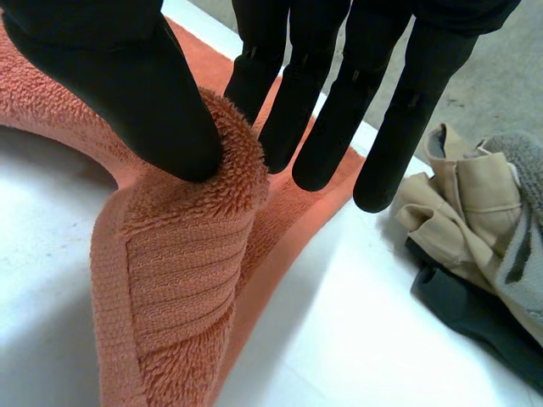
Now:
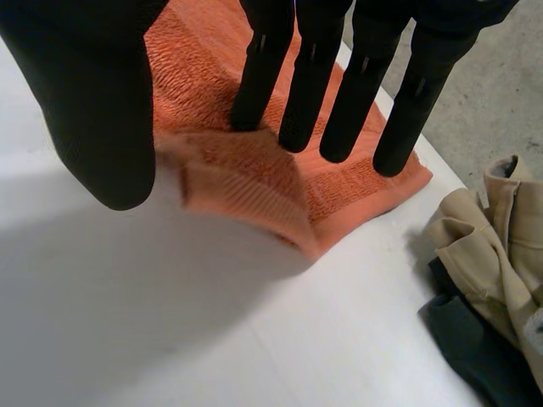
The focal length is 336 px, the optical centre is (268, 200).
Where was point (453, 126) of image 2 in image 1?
[382, 102]
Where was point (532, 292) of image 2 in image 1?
[492, 247]
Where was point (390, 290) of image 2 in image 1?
[384, 283]
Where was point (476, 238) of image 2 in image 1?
[438, 218]
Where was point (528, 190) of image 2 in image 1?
[464, 166]
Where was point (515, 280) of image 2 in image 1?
[477, 242]
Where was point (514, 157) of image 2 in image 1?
[442, 125]
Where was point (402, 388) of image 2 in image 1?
[421, 365]
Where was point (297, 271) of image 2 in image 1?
[309, 301]
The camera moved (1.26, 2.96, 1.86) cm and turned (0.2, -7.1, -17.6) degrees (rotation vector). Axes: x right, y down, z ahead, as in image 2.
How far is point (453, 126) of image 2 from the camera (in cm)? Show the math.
In image 1: (382, 102)
Lens distortion: small
Corrected for the turn = (382, 102) rotated by (-0.2, 7.1, 17.6) degrees = (456, 146)
Shift in y = 146 - 126 = 20 px
Pixels from centre = 146 - 200 = -54 px
Depth = (focal length * move down - pixels from centre * move ahead) / shift = (336 * 2.96 - (-54) * 1.86) / 20 = (994.56 - (-100.44)) / 20 = 1095 / 20 = 54.8 cm
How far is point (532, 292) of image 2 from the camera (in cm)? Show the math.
In image 1: (492, 247)
Lens distortion: small
Corrected for the turn = (492, 247) rotated by (-0.2, 7.1, 17.6) degrees = (529, 331)
Shift in y = 331 - 292 = 39 px
Pixels from centre = 331 - 200 = 131 px
Depth = (focal length * move down - pixels from centre * move ahead) / shift = (336 * 2.96 - 131 * 1.86) / 39 = (994.56 - 243.66) / 39 = 750.9 / 39 = 19.3 cm
